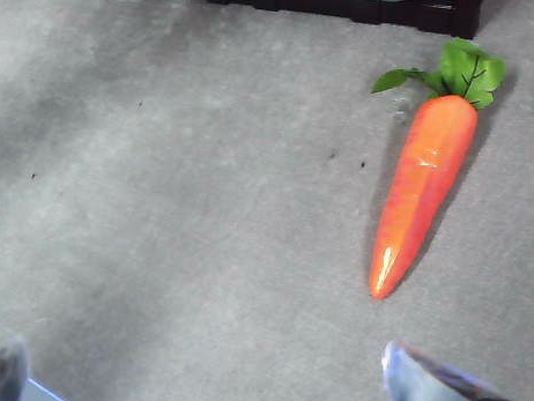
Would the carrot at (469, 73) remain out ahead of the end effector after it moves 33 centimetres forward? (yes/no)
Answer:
No
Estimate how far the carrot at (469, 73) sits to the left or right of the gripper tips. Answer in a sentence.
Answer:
With respect to the gripper tips, the lateral displacement of the carrot at (469, 73) is 17.4 centimetres right.
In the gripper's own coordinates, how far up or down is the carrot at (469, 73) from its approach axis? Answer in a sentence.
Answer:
In the gripper's frame, the carrot at (469, 73)'s up/down displacement from the approach line is 6.0 centimetres up.
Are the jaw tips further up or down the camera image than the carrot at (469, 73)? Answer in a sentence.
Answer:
In the camera image, the jaw tips appear further down.
